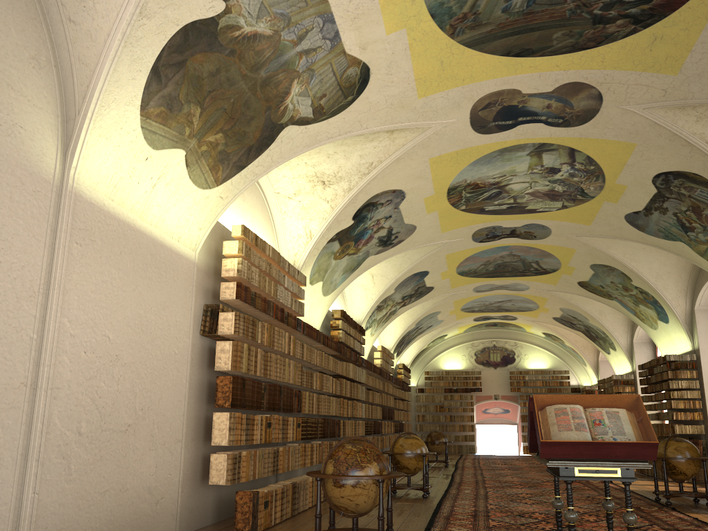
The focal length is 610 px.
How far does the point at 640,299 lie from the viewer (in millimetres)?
21179

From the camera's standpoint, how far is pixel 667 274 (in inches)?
757

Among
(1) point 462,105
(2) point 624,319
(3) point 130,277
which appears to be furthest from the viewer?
(2) point 624,319

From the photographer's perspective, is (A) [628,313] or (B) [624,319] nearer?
(A) [628,313]

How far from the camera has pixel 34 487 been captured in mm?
5886

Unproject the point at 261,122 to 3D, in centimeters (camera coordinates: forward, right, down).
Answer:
(922, -139, -234)

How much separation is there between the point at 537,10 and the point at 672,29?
2.03 m

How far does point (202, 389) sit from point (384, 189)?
6369 millimetres

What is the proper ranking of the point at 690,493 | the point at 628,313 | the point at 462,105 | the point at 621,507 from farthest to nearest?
the point at 628,313 → the point at 690,493 → the point at 621,507 → the point at 462,105

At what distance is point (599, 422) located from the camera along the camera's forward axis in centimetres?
707

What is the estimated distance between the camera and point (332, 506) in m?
7.70

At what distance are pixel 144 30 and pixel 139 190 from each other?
204 centimetres

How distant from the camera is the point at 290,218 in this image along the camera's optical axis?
13.7 m

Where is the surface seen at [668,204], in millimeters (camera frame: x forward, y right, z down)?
(14434, 7399, -1729)

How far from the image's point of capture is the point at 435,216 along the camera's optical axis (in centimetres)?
1683

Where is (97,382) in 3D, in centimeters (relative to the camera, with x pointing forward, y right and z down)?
(695, -290, 119)

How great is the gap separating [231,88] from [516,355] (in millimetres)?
32185

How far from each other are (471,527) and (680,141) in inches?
324

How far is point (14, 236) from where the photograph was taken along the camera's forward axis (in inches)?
231

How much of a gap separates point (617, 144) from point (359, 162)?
538 centimetres

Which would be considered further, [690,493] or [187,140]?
[690,493]

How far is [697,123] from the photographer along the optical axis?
37.0ft

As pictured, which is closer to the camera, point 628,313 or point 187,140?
point 187,140
